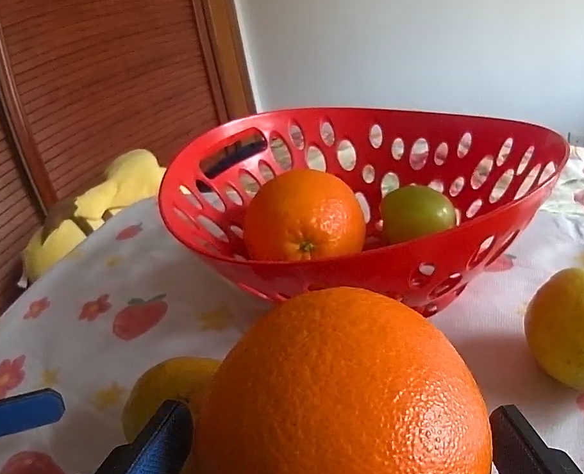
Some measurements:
Query: How far is pixel 468,30 from where the picture was taken? Measure in inches. Number only.
Result: 62.4
Query: How far is pixel 529,404 from where the picture was taken? Measure in inches. Number only.
Result: 6.1
Query: How far is pixel 414,341 from where the picture was taken? Measure in inches. Number only.
Result: 3.2
Query: How far is pixel 565,248 from where the picture was taken? Measure in inches. Number only.
Result: 9.9
Query: How far is pixel 16,163 from where the picture was taken? Measure in inches. Number only.
Result: 28.9
Query: How far is pixel 503,384 from where the picture was taken? Measure in inches. Number only.
Result: 6.7
Query: Say whether pixel 208,210 is located less than 4.8 inches from the camera that shot this. Reply YES or NO.
Result: NO
Query: Estimate, in the real 3D scene, the distance from pixel 414,341 to pixel 16,163. Measure in inches. Number only.
Result: 37.4
